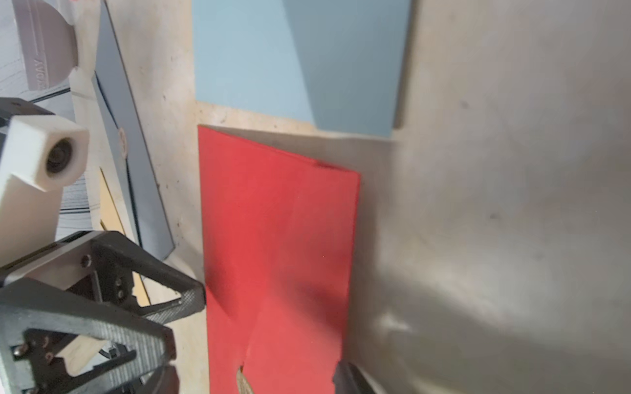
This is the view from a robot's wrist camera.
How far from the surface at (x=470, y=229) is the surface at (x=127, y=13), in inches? about 9.5 in
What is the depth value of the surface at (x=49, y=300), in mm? about 123 mm
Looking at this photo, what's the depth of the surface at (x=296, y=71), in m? about 0.097 m
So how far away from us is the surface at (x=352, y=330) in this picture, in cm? about 10.3 cm
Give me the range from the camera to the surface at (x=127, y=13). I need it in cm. about 20.4 cm
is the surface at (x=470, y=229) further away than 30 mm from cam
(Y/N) Y
